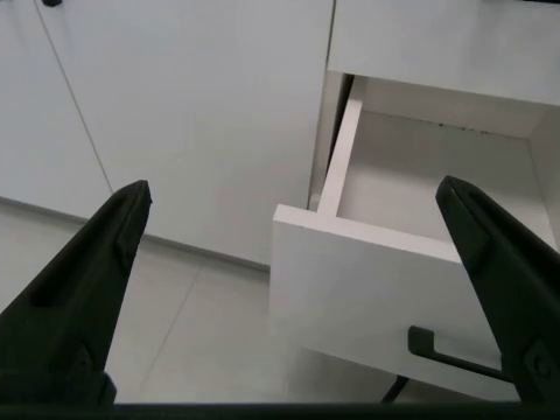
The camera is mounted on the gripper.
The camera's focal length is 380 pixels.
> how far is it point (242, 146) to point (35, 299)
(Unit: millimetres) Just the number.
489
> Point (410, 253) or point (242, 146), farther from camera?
point (242, 146)
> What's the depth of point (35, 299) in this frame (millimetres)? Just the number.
77
